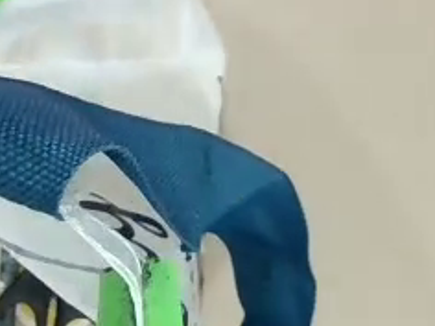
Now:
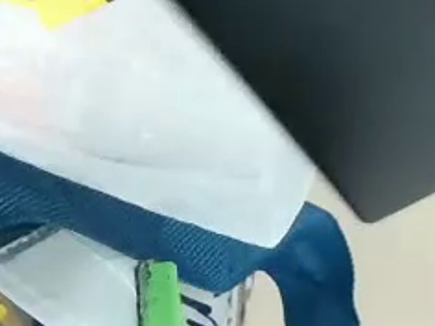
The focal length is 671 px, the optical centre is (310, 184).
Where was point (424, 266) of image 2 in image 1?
[373, 196]
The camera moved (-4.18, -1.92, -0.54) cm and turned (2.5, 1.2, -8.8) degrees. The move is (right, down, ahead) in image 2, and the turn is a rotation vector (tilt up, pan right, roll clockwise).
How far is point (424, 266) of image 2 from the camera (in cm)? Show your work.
In image 1: (373, 196)
Lens distortion: small
Corrected for the turn = (373, 196) rotated by (-2.5, -1.2, 8.8) degrees = (354, 234)
Parallax in x = 354 − 424 = -70 px
Pixels from centre = 354 − 310 = 44 px
Depth = (focal length × move right − pixels from centre × move ahead) ÷ parallax = (671 × (-4.18) − 44 × (-0.54)) ÷ (-70) = (-2804.78 − (-23.76)) ÷ (-70) = -2781.02 ÷ (-70) = 39.7 cm
